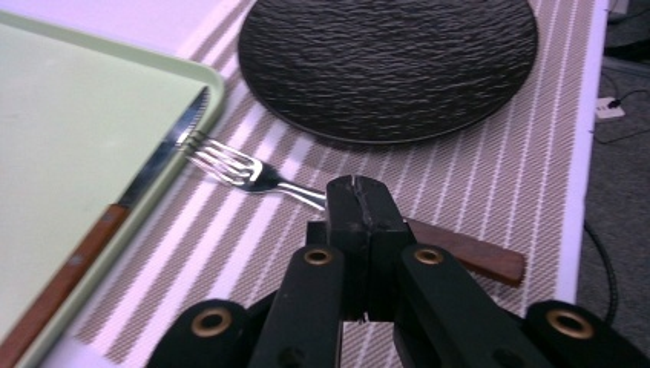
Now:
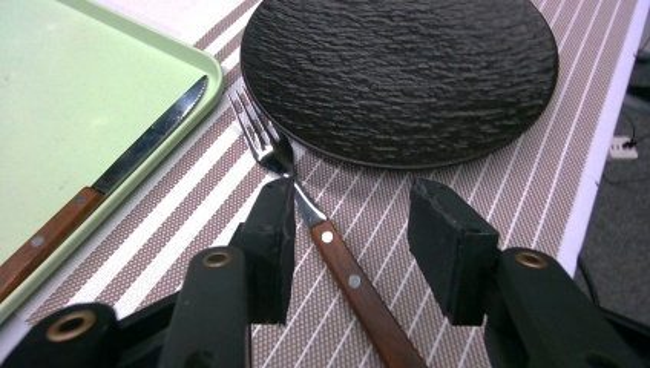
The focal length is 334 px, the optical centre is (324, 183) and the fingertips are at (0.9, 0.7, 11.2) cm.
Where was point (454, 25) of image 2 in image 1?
[433, 6]
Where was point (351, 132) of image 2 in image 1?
[355, 117]
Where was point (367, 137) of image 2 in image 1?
[370, 119]
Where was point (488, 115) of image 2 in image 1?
[479, 83]
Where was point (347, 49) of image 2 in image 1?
[336, 43]
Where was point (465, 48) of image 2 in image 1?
[447, 25]
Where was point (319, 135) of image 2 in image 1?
[326, 124]
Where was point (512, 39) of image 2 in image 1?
[490, 10]
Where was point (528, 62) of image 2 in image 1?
[508, 29]
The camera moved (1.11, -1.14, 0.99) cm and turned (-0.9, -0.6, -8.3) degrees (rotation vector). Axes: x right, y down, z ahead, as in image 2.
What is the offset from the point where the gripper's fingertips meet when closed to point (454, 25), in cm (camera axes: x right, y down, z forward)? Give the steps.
In image 1: (433, 6)
Lens distortion: small
With the camera's turn undone = (433, 6) rotated by (0.9, 0.6, 8.3) degrees = (463, 17)
Shift in x = 463 - 454 = 9 px, too small to triangulate
Depth by eye ≈ 24.6 cm
Right of the camera = (x - centre x) × depth / focal length = (454 - 324) × 24.6 / 334 = 9.6 cm
Down from the camera = (y - centre y) × depth / focal length = (25 - 183) × 24.6 / 334 = -11.6 cm
Offset = (right, down, depth) - fingertips = (9.6, -11.6, 24.6) - (0.9, 0.7, 11.2) = (8.7, -12.3, 13.4) cm
Between the fingers? no
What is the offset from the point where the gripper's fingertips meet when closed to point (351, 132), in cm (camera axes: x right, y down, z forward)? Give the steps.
In image 1: (355, 117)
Lens distortion: small
With the camera's turn undone = (355, 117) rotated by (0.9, 0.6, 8.3) degrees = (368, 117)
Shift in x = 368 - 351 = 17 px
Pixels from centre = 368 - 324 = 44 px
Depth = (focal length × move right - pixels from centre × move ahead) / shift = (334 × 1.11 - 44 × 0.99) / 17 = (370.74 - 43.56) / 17 = 327.18 / 17 = 19.2 cm
Right of the camera = (x - centre x) × depth / focal length = (351 - 324) × 19.2 / 334 = 1.6 cm
Down from the camera = (y - centre y) × depth / focal length = (132 - 183) × 19.2 / 334 = -2.9 cm
Offset = (right, down, depth) - fingertips = (1.6, -2.9, 19.2) - (0.9, 0.7, 11.2) = (0.7, -3.6, 8.0) cm
Between the fingers? no
